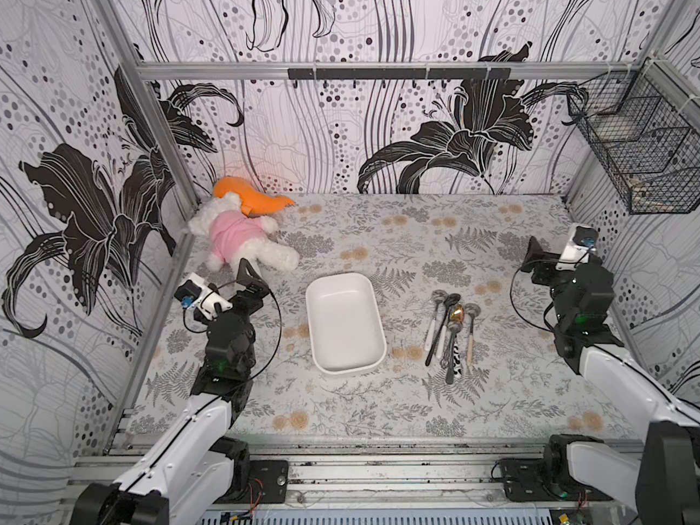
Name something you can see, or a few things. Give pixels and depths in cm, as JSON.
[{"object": "black wire basket", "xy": [655, 144], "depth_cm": 90.0}, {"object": "orange plush toy", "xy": [253, 200], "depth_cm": 117.4}, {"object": "black bar on rail", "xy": [310, 73], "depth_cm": 92.7}]
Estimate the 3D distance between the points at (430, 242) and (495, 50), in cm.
50.9
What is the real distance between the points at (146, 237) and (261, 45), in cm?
56.1
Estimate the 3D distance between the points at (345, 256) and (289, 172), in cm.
31.5
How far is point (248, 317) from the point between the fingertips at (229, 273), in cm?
11.2
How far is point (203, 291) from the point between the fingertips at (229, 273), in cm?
12.2
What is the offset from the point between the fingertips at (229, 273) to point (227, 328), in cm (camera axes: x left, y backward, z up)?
-6.1, 18.8, -6.8
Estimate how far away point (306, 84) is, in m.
0.99
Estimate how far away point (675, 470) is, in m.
0.41
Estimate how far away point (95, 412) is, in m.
0.84
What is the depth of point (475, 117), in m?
1.07
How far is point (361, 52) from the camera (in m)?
0.93
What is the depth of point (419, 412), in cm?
83.7
